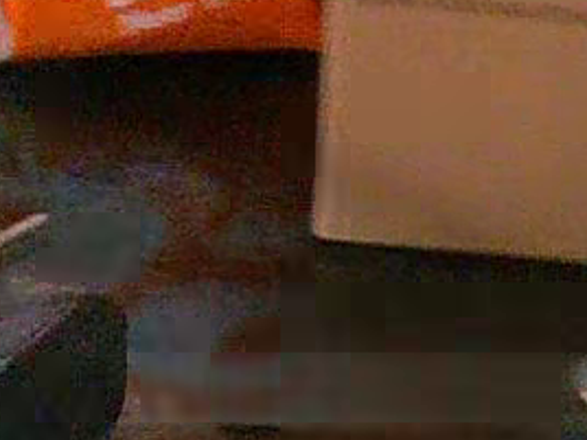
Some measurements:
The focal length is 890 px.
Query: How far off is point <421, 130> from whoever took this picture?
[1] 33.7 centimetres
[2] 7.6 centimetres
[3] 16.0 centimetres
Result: 1
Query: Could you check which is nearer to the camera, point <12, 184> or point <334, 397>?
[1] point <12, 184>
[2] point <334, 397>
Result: 2
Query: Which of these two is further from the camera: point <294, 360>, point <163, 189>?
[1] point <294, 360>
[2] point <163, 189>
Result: 2
